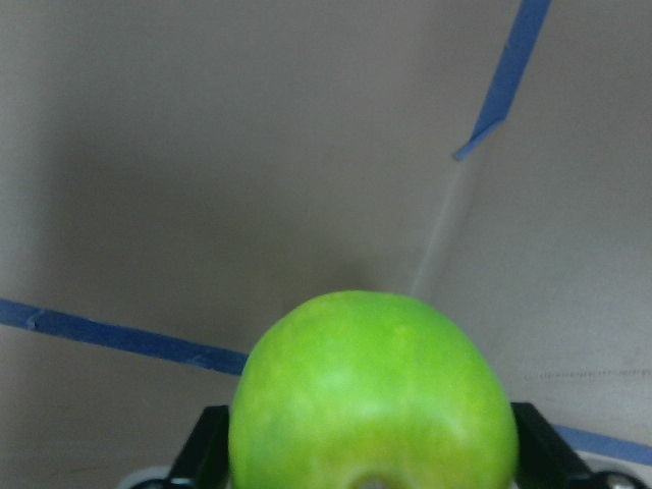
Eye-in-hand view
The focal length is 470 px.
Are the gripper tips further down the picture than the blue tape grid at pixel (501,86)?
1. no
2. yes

2. yes

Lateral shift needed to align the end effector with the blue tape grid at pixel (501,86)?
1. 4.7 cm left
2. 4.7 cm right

2. 4.7 cm right

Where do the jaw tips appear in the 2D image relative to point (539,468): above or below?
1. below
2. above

2. above

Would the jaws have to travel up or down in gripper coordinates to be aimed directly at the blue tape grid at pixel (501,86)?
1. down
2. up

2. up

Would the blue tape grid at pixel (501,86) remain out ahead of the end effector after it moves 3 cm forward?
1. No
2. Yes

1. No

